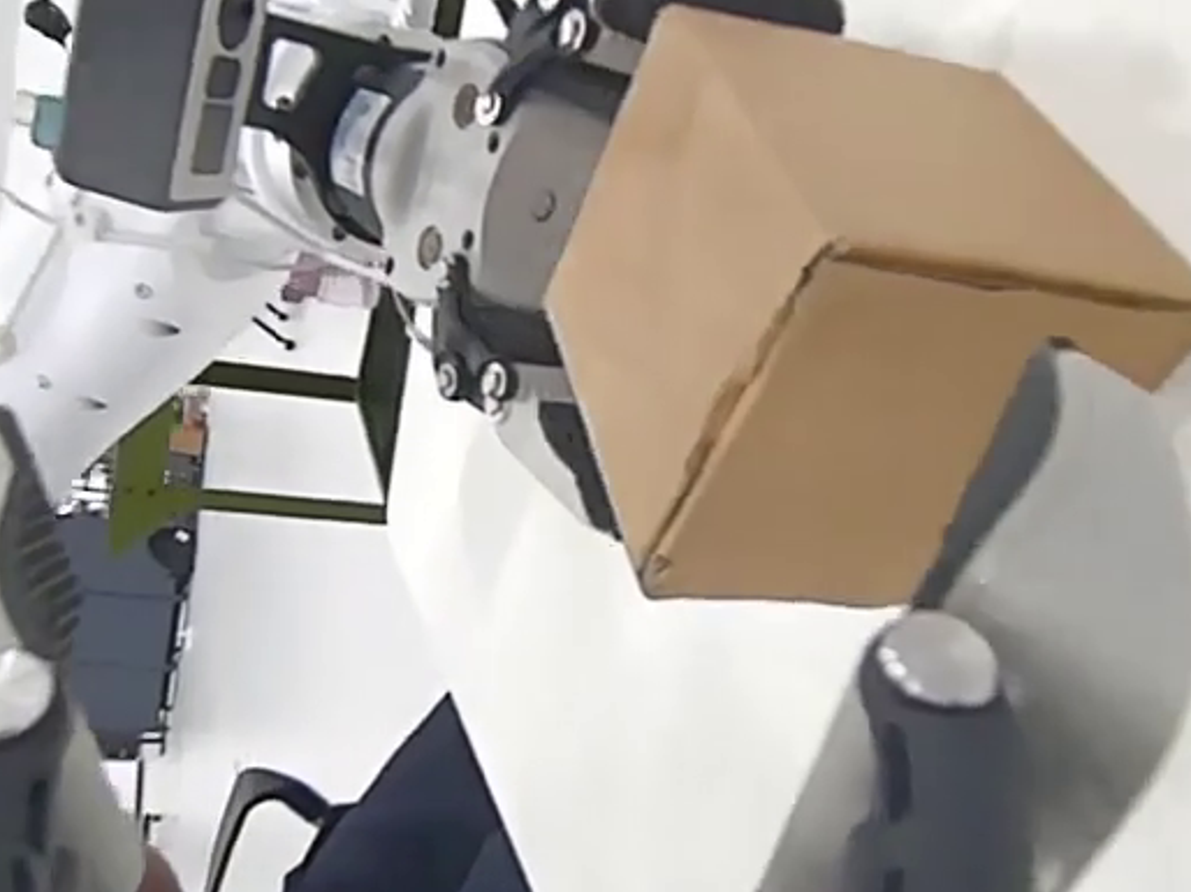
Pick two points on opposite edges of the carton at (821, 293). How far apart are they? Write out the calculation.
Physical span ~ 11.8 cm
Opposite edges: (615, 500), (1021, 94)
Apparent span = sqrt((1021 - 615)**2 + (500 - 94)**2) = 574 px
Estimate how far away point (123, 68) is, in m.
0.246
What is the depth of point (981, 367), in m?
0.182
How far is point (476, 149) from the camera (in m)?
0.293
